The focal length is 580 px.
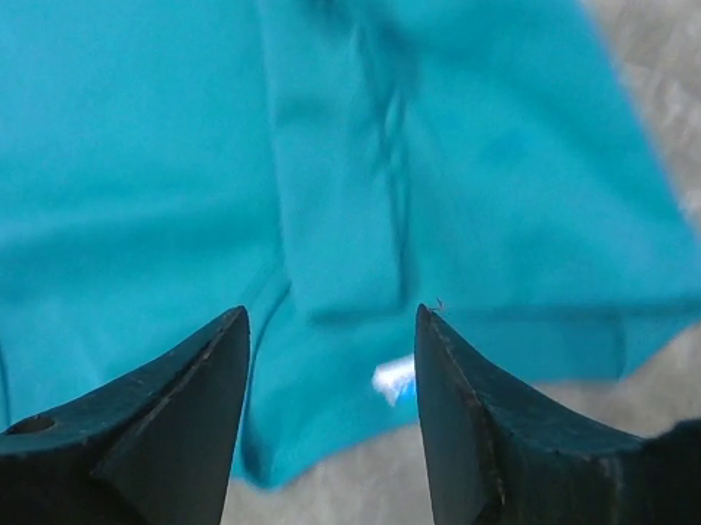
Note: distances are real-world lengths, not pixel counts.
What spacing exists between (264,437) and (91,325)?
101 mm

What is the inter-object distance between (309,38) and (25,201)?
15.8 centimetres

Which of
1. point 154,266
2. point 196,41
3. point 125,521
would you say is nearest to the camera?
point 125,521

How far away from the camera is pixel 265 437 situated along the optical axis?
0.876 ft

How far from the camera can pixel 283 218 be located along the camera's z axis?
245 mm

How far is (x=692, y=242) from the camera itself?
21.2cm

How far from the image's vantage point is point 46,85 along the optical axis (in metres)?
0.267

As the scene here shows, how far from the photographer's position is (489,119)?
219mm

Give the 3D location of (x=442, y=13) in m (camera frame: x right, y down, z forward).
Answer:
(0.034, -0.093, 0.212)

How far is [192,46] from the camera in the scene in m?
0.245

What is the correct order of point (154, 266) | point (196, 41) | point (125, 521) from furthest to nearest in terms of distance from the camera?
1. point (154, 266)
2. point (196, 41)
3. point (125, 521)

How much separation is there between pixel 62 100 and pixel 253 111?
97 millimetres

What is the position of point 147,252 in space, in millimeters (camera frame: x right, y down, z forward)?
(-94, -5, 265)

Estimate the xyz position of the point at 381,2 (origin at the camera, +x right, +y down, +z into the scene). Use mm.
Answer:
(12, -100, 218)

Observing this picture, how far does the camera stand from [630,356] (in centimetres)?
22.3

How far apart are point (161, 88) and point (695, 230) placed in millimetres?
225

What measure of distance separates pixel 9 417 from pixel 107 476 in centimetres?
26.9

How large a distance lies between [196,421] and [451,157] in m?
0.155

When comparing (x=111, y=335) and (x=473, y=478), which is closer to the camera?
(x=473, y=478)

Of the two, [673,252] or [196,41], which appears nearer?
[673,252]

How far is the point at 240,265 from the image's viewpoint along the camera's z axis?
0.843ft

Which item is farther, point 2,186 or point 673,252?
point 2,186

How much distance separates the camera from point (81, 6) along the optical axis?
0.255 metres
